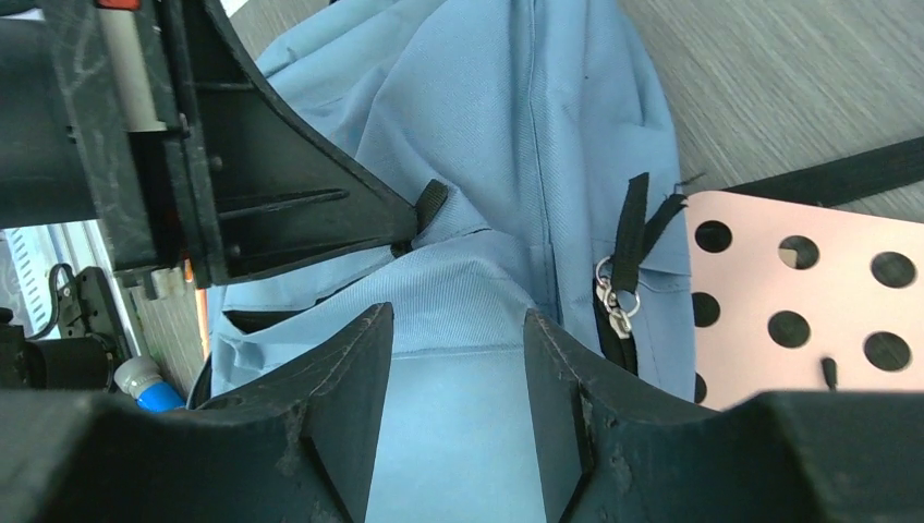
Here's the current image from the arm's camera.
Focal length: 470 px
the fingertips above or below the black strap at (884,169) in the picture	Below.
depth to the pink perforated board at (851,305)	240mm.
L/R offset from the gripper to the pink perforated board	Right by 202mm.
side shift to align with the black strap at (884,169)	Right by 239mm.
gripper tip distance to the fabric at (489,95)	119mm.
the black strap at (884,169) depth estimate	263mm.
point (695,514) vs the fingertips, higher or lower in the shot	Lower.
